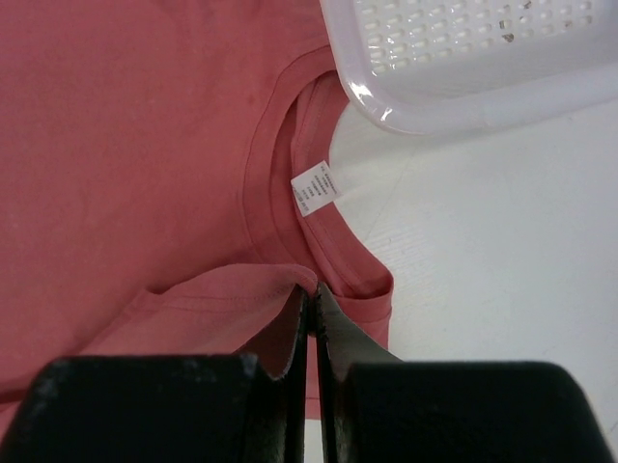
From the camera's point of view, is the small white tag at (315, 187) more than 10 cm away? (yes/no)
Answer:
yes
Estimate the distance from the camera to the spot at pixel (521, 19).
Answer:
26.8 cm
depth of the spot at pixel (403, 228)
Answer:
28.9 cm
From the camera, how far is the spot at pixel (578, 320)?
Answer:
32.6 cm
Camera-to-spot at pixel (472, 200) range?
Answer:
29.2 cm
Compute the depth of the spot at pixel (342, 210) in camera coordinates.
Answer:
28.0 cm
